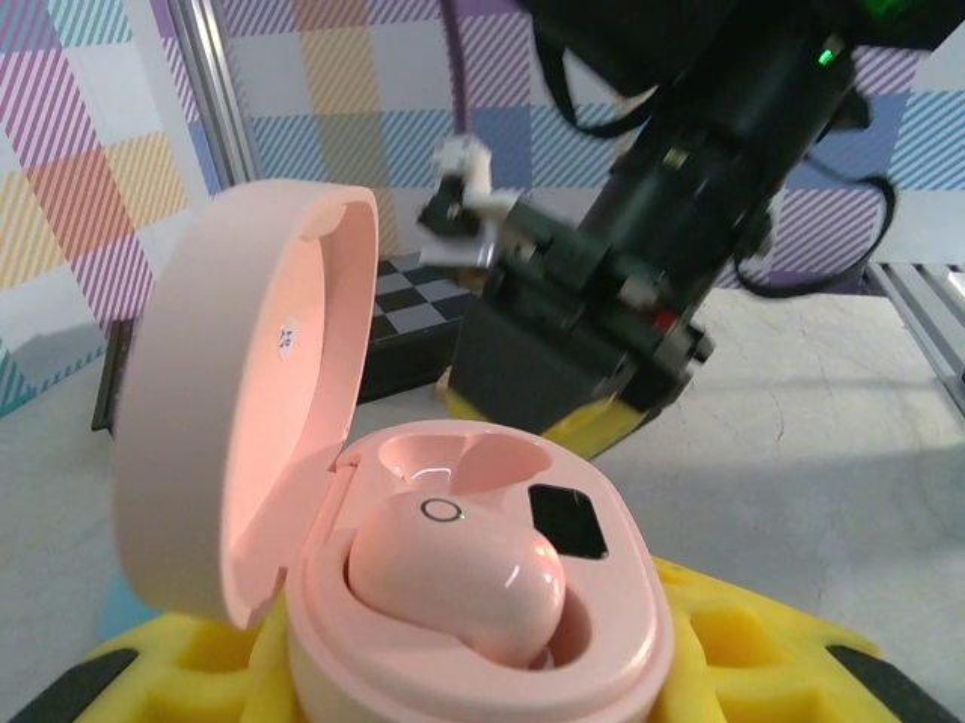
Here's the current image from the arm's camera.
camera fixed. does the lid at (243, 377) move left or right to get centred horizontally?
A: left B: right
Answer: B
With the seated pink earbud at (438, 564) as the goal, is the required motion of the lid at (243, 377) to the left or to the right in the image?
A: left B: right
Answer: B
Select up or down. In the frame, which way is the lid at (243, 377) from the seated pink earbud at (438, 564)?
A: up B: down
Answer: A
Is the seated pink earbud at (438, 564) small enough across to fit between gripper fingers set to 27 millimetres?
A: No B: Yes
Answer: B
